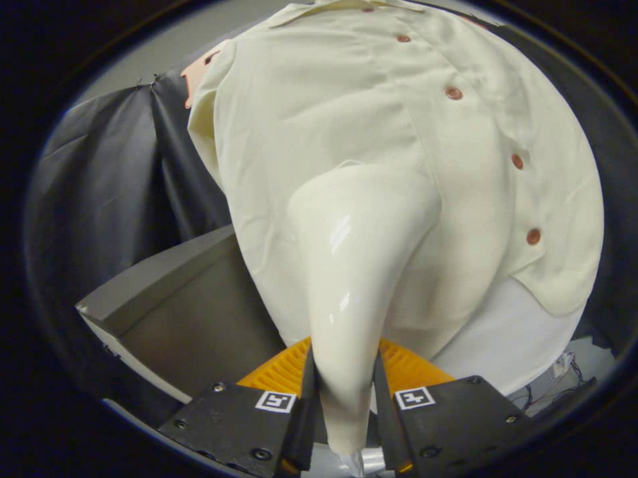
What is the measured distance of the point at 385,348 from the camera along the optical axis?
0.11 m

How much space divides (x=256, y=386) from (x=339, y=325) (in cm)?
5.7

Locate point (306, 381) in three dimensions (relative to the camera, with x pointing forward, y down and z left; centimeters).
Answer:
(8.2, 7.7, 0.9)

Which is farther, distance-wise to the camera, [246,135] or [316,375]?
[246,135]

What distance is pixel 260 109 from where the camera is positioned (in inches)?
6.08

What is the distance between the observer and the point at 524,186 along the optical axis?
11.6 centimetres

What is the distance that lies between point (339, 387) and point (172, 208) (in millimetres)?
768

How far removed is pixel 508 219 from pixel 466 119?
0.10m

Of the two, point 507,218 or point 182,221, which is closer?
point 507,218

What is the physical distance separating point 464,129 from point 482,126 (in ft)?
0.06

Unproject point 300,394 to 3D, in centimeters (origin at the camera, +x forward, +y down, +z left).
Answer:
(7.1, 7.6, 1.1)

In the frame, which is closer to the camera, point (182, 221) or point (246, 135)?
point (246, 135)

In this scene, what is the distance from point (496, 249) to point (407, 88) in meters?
0.17

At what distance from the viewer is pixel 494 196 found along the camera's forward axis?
0.12 meters

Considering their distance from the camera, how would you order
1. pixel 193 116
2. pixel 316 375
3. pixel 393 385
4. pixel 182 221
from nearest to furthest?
pixel 393 385
pixel 316 375
pixel 193 116
pixel 182 221

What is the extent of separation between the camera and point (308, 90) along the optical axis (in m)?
0.14

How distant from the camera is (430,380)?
2.72 inches

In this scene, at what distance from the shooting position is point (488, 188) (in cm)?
12.5

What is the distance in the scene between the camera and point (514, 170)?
0.12m

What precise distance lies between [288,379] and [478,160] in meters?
0.20

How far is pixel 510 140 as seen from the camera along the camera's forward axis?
0.11m

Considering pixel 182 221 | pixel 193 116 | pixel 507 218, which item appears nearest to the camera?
pixel 507 218

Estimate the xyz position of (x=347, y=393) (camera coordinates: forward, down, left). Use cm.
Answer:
(8.8, 9.5, -1.2)
